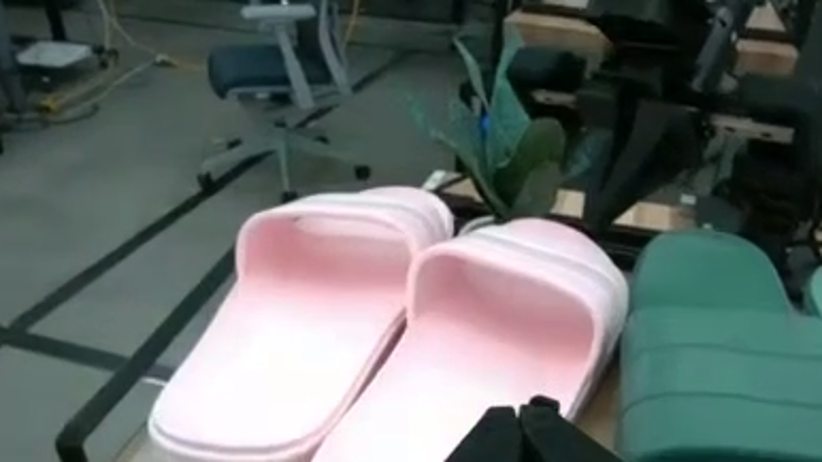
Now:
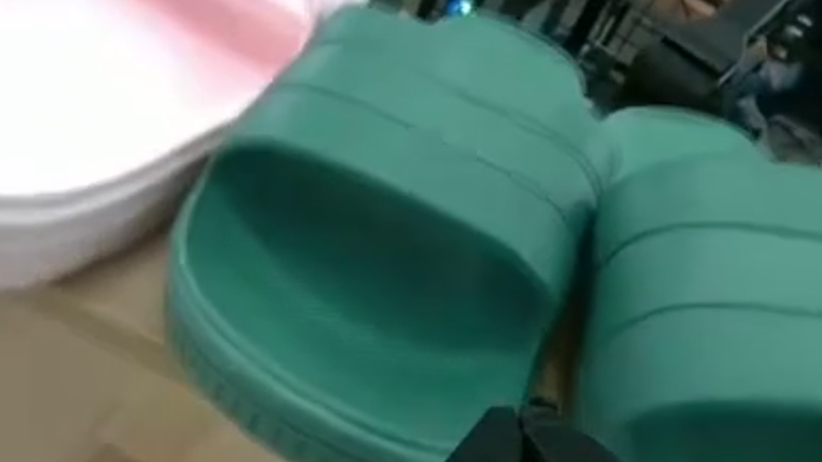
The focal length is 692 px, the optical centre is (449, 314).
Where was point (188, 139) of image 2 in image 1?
out of view
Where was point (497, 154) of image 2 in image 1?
[816, 403]
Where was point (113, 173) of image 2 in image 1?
out of view
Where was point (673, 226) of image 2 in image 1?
out of view
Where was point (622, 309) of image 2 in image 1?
out of view
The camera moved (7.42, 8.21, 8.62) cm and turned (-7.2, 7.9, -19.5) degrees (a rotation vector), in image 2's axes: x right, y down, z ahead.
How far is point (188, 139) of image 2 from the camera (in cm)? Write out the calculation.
Same point in image 1: out of view, so can't triangulate
Depth by eye ≈ 18.6 cm
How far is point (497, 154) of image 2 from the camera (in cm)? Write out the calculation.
Same point in image 1: (816, 403)
Lens distortion: small
Corrected for the turn = (816, 403) rotated by (7.2, -7.9, 19.5) degrees = (666, 408)
Disparity in y = 408 − 154 = 254 px
Pixels from centre = 408 − 314 = 94 px
Depth = (focal length × move down − pixels from centre × move ahead) ÷ disparity = (692 × 8.21 − 94 × 8.62) ÷ 254 = (5681.32 − 810.28) ÷ 254 = 4871.04 ÷ 254 = 19.2 cm
